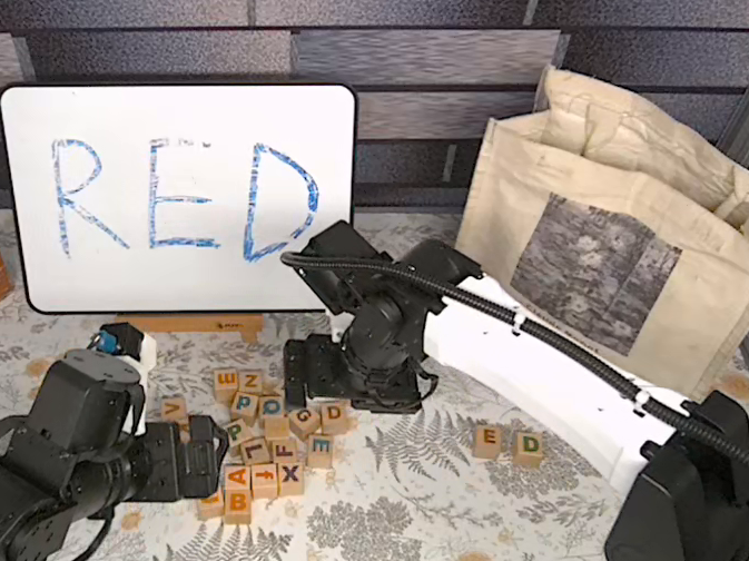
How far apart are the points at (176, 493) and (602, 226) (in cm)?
57.8
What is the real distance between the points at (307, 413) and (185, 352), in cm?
19.6
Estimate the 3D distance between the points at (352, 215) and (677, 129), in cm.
38.1
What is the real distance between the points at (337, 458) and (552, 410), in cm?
45.2
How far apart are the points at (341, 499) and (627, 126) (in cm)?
56.1
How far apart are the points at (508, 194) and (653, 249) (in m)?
0.175
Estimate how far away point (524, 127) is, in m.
0.926
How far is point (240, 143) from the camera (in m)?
0.960
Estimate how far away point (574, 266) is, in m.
0.967
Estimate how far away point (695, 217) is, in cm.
84.6
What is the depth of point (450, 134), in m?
1.188
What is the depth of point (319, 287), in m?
0.714
